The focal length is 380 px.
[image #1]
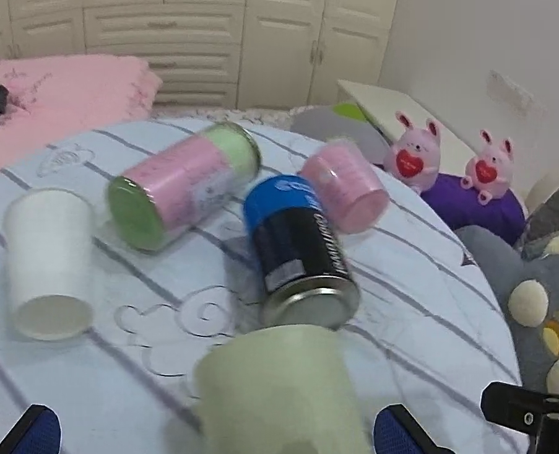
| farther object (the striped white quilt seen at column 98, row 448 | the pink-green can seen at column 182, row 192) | The pink-green can. |
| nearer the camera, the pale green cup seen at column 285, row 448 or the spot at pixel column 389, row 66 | The pale green cup seen at column 285, row 448. |
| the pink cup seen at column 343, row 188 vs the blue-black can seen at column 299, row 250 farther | The pink cup. |
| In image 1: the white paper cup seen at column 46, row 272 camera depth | 19.0 centimetres. |
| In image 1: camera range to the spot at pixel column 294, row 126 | 135.8 centimetres. |
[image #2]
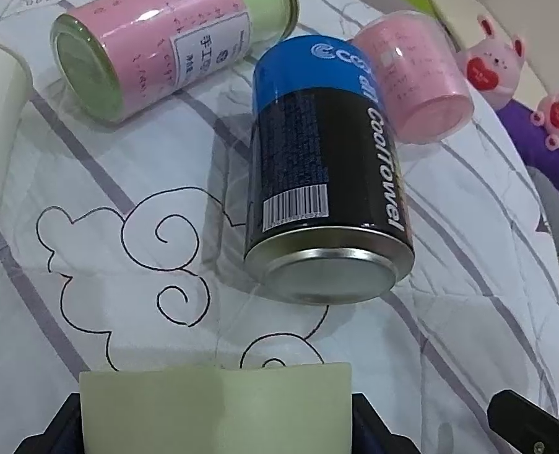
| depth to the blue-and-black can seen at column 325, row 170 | 12.7 centimetres. |
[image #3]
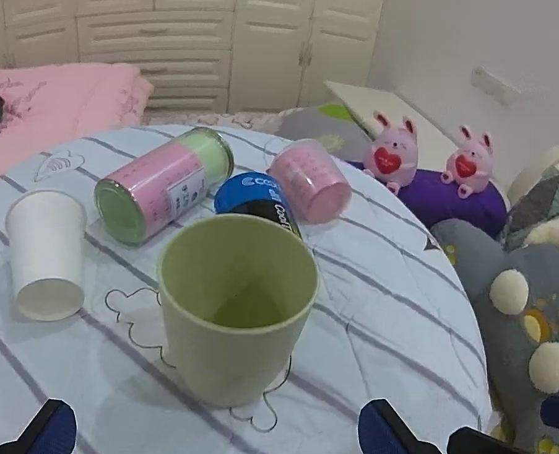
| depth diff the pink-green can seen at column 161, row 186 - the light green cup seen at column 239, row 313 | 7.3 centimetres. |
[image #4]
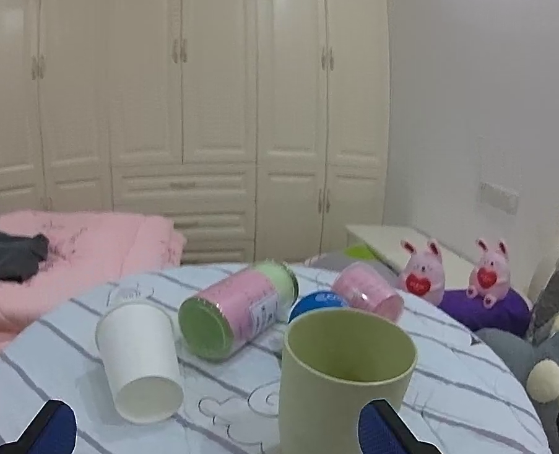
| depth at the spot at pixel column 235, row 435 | 24.8 centimetres. |
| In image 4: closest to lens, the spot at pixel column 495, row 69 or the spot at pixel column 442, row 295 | The spot at pixel column 442, row 295. |
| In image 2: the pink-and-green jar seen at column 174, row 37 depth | 16.1 centimetres. |
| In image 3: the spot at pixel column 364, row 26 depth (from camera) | 190.5 centimetres. |
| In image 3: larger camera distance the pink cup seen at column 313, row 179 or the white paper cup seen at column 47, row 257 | The pink cup. |
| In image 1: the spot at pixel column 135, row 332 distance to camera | 22.7 centimetres. |
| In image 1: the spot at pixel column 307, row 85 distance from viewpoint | 202.9 centimetres. |
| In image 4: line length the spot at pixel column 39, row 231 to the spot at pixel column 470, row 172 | 174.1 centimetres. |
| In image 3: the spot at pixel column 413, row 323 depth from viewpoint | 30.3 centimetres. |
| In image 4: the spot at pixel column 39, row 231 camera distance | 119.8 centimetres. |
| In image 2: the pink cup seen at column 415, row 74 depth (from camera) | 20.1 centimetres. |
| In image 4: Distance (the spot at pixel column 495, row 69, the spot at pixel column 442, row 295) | 105.9 centimetres. |
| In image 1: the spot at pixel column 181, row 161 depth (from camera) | 28.6 centimetres. |
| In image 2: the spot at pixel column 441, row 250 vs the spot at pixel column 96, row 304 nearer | The spot at pixel column 96, row 304. |
